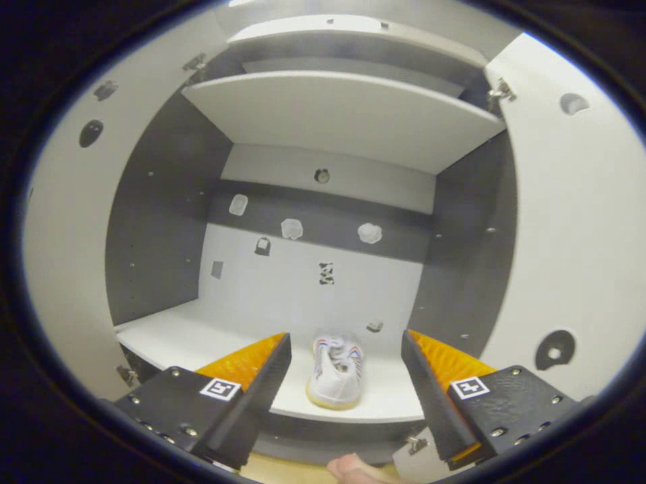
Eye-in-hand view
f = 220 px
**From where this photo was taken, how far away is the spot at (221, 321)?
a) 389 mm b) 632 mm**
a) 389 mm

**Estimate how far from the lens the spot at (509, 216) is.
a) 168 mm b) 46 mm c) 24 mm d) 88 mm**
a) 168 mm

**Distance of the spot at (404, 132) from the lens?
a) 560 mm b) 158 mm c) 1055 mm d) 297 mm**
d) 297 mm

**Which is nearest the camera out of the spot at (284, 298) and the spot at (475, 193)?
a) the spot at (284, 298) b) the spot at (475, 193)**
b) the spot at (475, 193)

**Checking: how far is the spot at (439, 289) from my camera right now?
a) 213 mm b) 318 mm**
b) 318 mm

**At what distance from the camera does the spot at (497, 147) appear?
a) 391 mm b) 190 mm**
b) 190 mm

